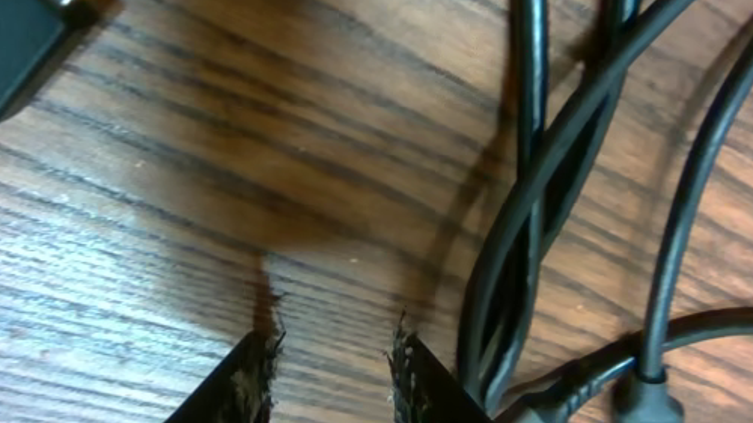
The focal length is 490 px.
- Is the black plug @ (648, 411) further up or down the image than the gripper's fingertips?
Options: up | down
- down
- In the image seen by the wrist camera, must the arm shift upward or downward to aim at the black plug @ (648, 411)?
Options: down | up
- down
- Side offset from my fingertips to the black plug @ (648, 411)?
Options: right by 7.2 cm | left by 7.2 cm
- right by 7.2 cm
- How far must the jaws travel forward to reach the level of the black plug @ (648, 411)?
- 0.6 cm
